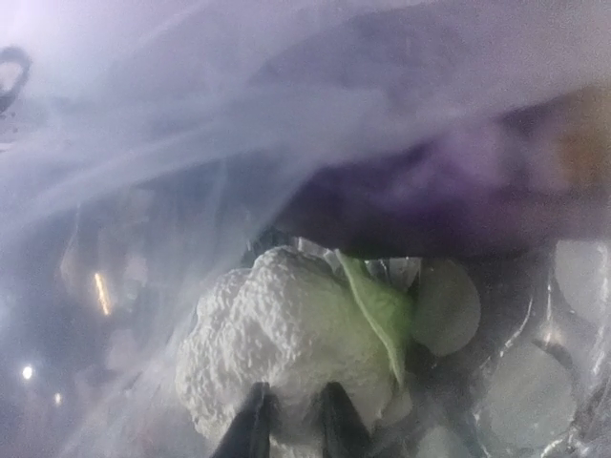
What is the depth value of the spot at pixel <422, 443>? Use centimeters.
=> 9.3 cm
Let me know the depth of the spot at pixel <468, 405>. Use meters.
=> 0.081 m
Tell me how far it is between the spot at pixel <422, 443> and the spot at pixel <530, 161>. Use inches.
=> 3.9 in
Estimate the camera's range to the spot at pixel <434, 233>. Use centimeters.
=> 8.7 cm
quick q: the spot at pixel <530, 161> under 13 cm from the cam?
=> yes
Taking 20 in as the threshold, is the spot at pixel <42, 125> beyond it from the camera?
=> no
